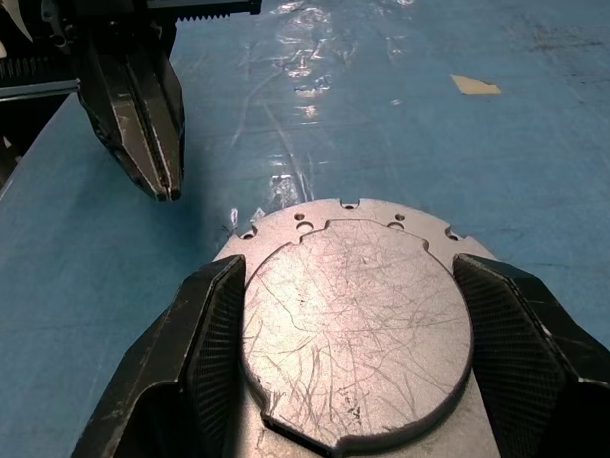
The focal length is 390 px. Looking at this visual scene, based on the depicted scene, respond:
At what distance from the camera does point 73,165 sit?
0.726 ft

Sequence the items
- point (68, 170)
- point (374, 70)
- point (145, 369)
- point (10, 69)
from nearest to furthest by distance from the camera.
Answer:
point (145, 369) < point (10, 69) < point (68, 170) < point (374, 70)

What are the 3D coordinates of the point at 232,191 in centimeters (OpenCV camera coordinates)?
(-3.6, -1.9, 20.0)

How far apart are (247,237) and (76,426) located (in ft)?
0.276

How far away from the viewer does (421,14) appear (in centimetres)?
33.2

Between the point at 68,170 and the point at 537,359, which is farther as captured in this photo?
the point at 68,170

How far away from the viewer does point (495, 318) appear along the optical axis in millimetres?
81

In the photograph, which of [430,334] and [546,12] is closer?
[430,334]

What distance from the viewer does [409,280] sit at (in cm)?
9.4

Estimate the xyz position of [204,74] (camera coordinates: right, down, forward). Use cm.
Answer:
(-7.4, -11.5, 29.0)

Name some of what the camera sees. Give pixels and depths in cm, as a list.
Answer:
- lid (354,324): 8.6 cm

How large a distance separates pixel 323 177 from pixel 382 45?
0.512ft

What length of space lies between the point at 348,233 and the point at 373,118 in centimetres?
14.8

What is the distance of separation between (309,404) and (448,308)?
3.8 cm

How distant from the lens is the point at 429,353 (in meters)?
0.081

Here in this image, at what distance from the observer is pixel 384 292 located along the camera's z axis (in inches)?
3.62

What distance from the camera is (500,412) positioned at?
0.077 metres

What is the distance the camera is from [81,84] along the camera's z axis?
5.03 inches
